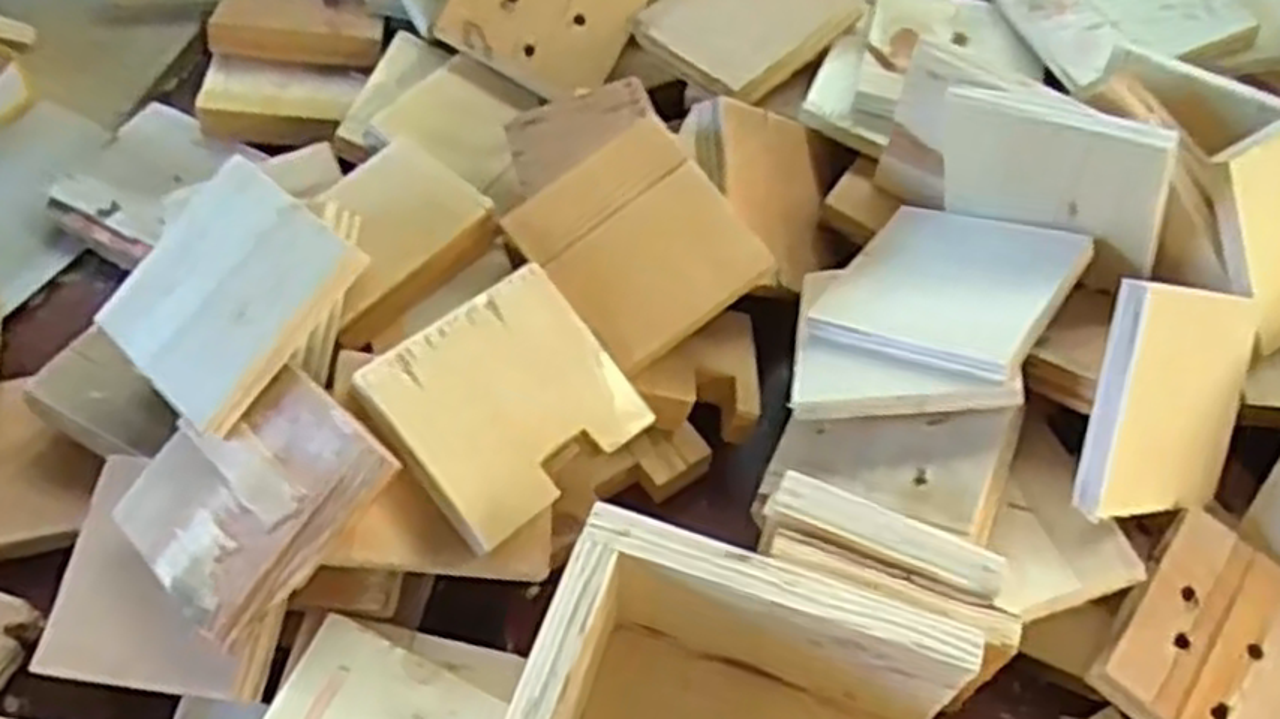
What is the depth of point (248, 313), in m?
0.423
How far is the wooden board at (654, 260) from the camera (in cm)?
46.5
